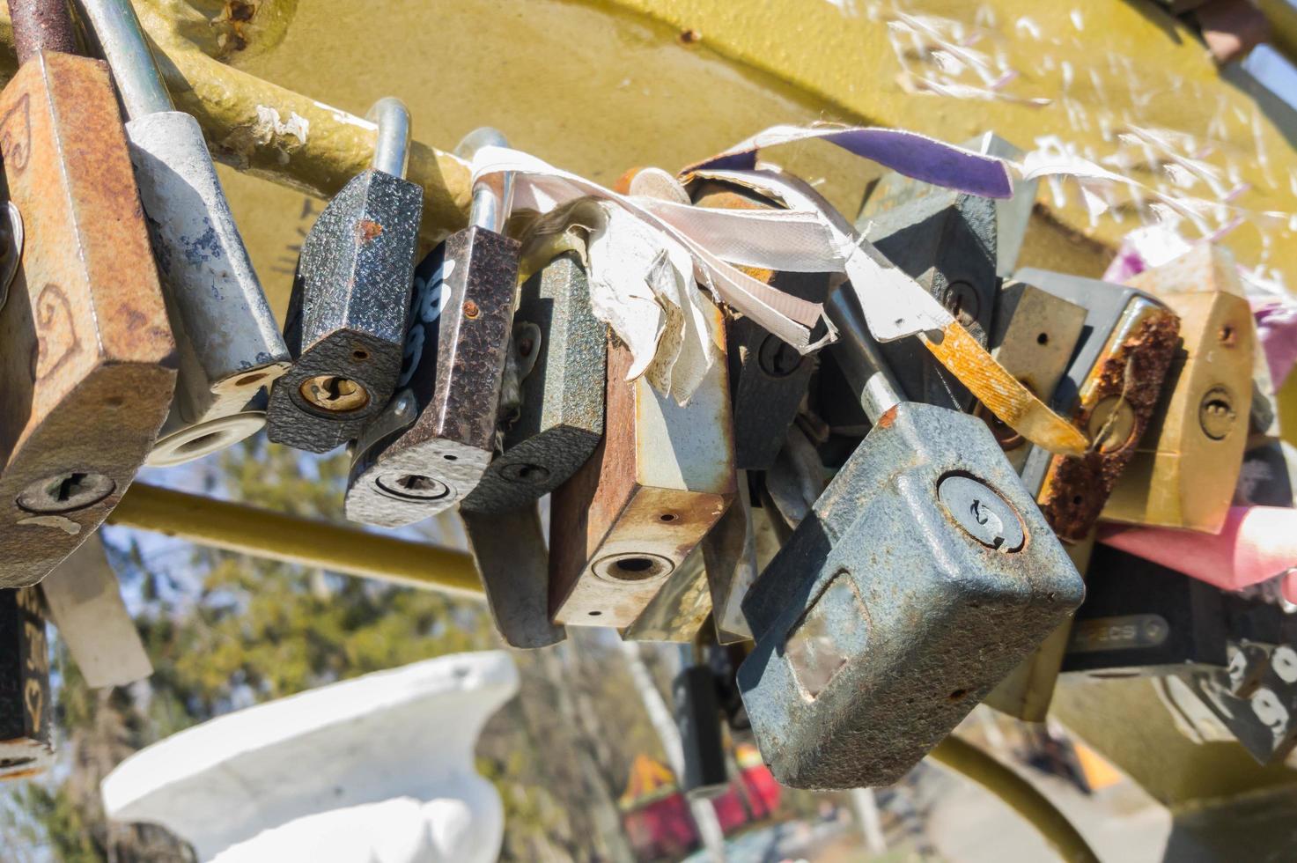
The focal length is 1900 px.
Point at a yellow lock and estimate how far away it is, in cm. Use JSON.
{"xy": [1193, 400], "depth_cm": 46.0}
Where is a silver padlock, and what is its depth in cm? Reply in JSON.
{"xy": [898, 589], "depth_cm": 35.3}
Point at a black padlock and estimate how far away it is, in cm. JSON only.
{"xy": [444, 370], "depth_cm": 36.2}
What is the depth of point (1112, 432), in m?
0.454
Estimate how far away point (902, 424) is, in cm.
37.6
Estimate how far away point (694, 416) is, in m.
0.374
